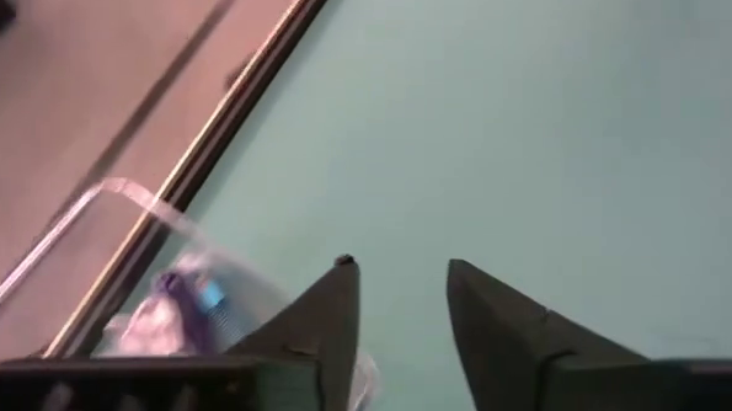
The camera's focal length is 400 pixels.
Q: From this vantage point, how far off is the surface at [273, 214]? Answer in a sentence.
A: From the lens, the surface at [273, 214] is about 36.4 cm away.
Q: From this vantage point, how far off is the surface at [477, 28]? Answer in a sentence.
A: From the lens, the surface at [477, 28] is about 40.4 cm away.
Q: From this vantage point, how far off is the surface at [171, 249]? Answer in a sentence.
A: From the lens, the surface at [171, 249] is about 36.6 cm away.
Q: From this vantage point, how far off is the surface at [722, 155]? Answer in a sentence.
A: From the lens, the surface at [722, 155] is about 31.4 cm away.
